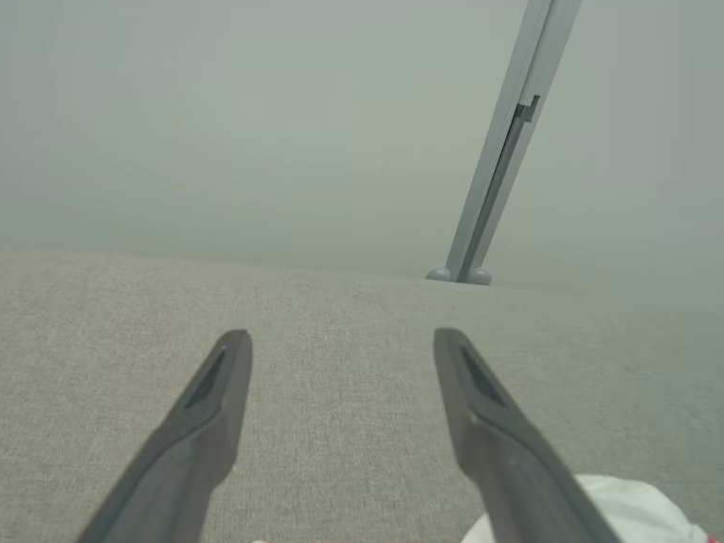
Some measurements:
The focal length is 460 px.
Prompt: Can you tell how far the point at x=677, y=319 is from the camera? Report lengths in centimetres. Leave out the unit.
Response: 42.3

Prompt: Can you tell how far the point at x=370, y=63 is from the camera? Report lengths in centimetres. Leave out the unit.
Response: 59.2

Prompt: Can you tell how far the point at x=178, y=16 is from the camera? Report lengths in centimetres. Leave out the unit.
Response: 53.9

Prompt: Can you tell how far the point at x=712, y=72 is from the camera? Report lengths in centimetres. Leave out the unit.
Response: 65.2

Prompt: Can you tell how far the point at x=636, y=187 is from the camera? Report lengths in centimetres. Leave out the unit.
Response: 72.5

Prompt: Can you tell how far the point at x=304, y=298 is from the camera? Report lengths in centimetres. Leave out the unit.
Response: 33.9

